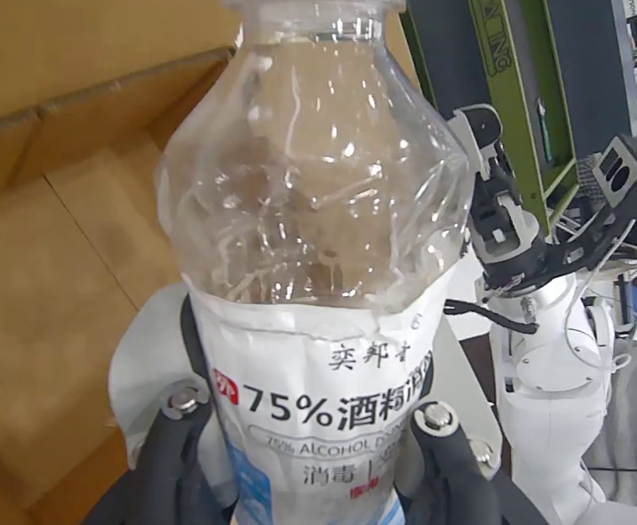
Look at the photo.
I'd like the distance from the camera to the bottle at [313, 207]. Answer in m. around 0.068 meters
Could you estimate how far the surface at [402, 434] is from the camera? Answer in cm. around 9.0 centimeters
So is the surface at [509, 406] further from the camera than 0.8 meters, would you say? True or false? false
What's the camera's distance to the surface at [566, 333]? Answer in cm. around 36.1 centimeters
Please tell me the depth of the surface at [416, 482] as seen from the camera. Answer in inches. around 3.3 inches
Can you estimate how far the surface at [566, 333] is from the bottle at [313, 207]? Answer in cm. around 37.9 centimeters
